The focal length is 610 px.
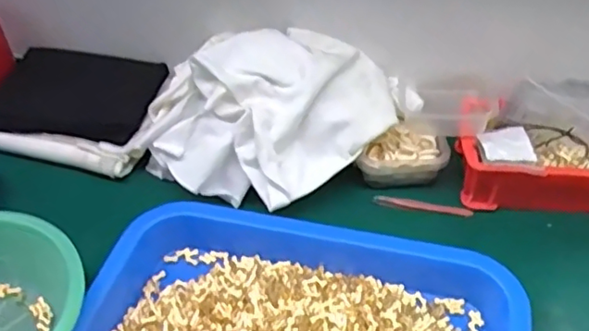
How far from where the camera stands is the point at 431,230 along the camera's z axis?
0.53m

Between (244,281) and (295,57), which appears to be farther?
(295,57)

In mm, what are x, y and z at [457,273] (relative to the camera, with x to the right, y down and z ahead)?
(121, 81, 450)

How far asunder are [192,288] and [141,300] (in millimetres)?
39

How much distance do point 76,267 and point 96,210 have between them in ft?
0.43

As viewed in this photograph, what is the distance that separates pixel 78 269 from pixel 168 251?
0.09 m

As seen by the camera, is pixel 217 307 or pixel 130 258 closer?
pixel 217 307

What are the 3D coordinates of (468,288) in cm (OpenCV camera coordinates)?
(12.9, 9.2, 44.8)

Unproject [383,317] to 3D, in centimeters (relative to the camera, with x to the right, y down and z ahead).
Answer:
(6.1, 10.4, 41.2)

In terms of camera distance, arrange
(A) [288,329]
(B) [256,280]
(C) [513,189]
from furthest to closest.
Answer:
(C) [513,189] → (B) [256,280] → (A) [288,329]

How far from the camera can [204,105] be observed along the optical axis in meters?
0.52

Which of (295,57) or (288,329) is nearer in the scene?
(288,329)

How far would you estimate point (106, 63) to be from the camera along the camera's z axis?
2.118 ft

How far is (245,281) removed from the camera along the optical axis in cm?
44.6

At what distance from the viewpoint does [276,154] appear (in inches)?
20.33

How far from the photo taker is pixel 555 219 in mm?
512

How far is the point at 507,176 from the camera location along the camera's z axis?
0.49 metres

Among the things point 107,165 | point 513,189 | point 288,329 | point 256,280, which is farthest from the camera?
point 107,165

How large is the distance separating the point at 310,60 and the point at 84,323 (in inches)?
10.51

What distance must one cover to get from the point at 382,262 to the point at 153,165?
0.24 meters

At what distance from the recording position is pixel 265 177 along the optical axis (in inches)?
20.05

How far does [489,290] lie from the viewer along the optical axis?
0.44 meters

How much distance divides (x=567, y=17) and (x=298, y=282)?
1.234ft
